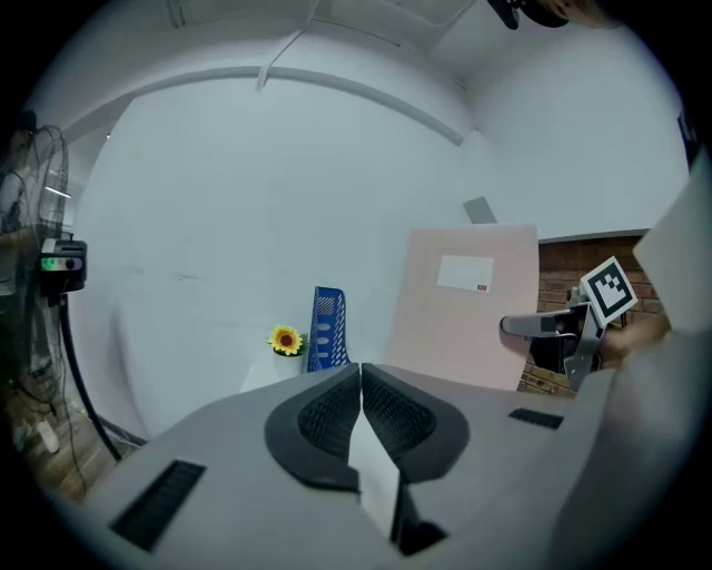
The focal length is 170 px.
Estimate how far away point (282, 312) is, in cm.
55.2
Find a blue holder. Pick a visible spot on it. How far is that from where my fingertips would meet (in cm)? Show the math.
Where the fingertips would meet: pixel (368, 360), depth ≈ 11.0 cm
Blue holder: pixel (324, 330), depth ≈ 54.0 cm
Forward = object depth - fingertip depth = 54.0 - 11.0 = 43.0 cm
Right of the fingertips ≈ -11.5 cm
Down from the fingertips ≈ 10.3 cm
Straight-line distance = √(forward² + right² + down²) = √(43.0² + (-11.5)² + 10.3²) = 45.7 cm
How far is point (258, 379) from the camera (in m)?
0.444
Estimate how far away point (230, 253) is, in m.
0.494
